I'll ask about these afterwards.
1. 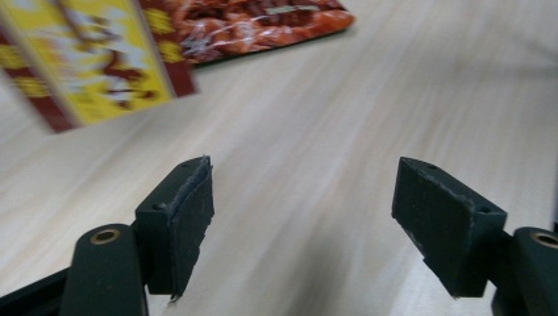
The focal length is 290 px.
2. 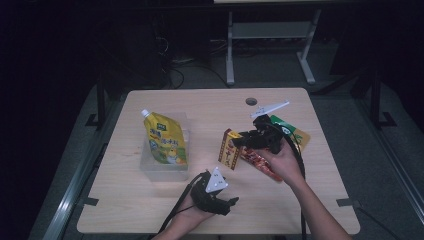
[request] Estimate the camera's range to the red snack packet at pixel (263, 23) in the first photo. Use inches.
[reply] 8.6
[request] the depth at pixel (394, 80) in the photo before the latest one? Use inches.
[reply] 7.7
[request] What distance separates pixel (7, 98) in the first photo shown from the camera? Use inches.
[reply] 7.8
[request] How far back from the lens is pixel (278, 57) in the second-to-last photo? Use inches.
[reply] 8.3
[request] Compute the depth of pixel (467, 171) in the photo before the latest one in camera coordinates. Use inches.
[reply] 6.2
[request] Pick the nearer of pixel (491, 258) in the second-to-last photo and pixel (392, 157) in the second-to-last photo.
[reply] pixel (491, 258) in the second-to-last photo
